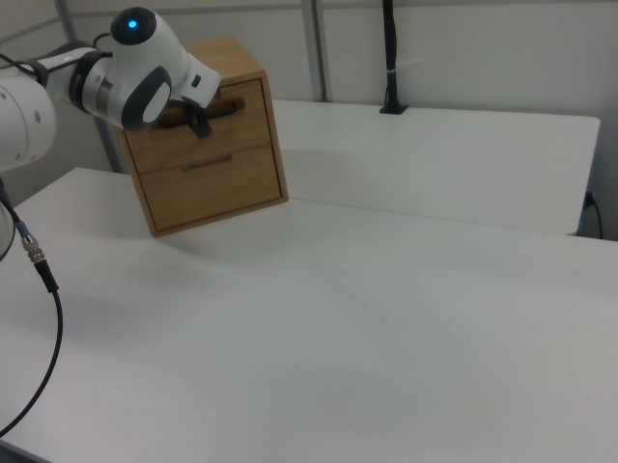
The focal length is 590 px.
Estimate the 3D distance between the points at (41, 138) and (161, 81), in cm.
24.9
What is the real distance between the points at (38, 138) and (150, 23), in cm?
26.8
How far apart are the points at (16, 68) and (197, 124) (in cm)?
36.1
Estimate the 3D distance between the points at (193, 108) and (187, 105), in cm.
2.2
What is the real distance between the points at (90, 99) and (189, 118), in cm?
25.5
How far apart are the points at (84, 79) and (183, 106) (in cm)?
21.9
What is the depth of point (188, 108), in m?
1.100
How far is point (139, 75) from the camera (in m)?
0.891
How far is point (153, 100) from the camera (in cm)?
91.6
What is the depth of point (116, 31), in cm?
87.1
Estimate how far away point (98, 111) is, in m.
0.920
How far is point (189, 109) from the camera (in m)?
1.109
